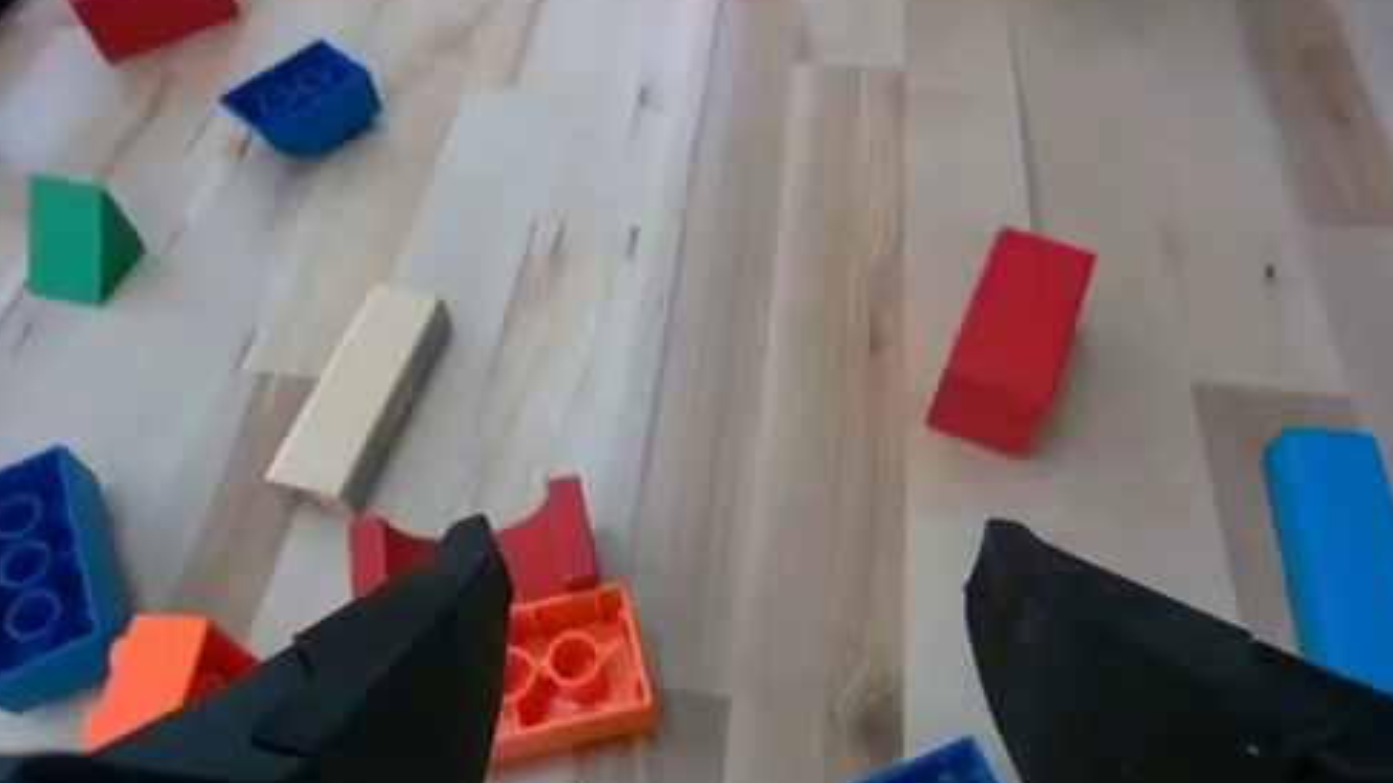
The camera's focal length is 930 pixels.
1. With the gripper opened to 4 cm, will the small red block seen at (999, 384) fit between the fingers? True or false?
True.
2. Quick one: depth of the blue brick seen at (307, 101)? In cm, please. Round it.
About 34 cm from the camera.
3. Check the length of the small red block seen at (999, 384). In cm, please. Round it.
around 7 cm
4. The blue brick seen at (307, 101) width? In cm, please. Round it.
Around 5 cm across.
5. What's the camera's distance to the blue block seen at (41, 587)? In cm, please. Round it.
The blue block seen at (41, 587) sits about 24 cm away.
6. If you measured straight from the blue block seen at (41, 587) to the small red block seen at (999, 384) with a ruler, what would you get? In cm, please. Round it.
Around 26 cm.
